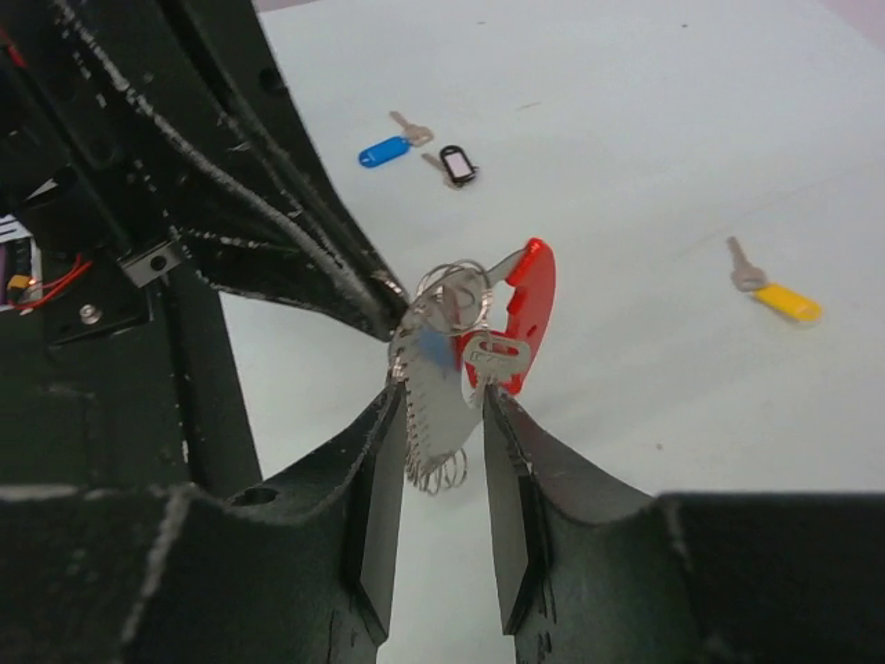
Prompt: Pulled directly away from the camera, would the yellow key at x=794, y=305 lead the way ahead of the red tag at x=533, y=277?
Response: yes

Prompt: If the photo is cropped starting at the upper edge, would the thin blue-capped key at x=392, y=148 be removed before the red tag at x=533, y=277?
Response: yes

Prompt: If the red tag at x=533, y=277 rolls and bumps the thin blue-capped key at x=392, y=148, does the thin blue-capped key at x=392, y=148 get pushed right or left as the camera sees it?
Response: left

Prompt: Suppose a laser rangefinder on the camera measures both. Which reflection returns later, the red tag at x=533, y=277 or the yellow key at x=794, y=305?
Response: the yellow key

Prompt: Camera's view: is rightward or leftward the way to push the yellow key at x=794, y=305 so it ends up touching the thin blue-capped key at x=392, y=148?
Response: leftward

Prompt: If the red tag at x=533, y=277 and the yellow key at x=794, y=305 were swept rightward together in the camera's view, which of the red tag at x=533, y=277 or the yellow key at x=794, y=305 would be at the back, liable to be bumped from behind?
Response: the red tag

